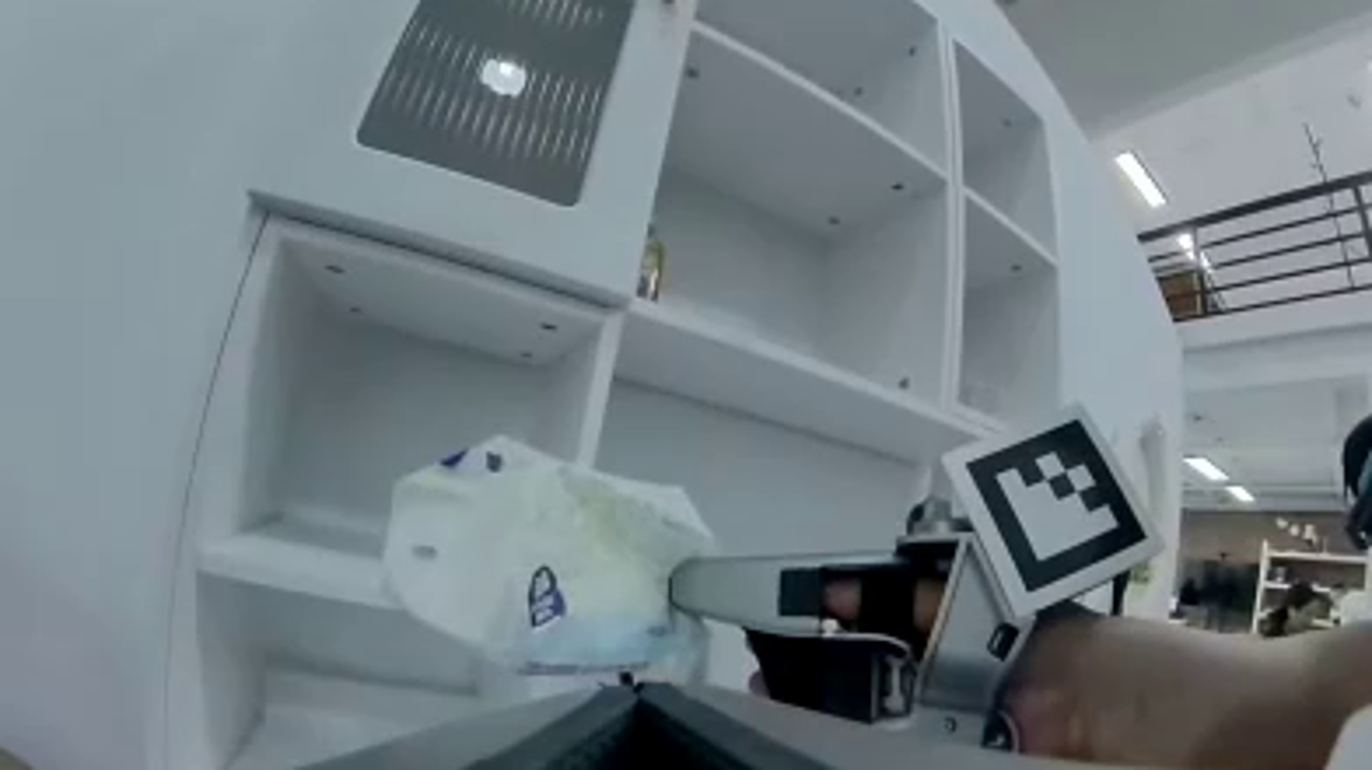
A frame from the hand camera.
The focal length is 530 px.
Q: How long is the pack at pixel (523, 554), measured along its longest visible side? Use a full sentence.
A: The estimate for the length of the pack at pixel (523, 554) is 0.128 m.
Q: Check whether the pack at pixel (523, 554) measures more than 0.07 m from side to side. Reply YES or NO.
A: YES
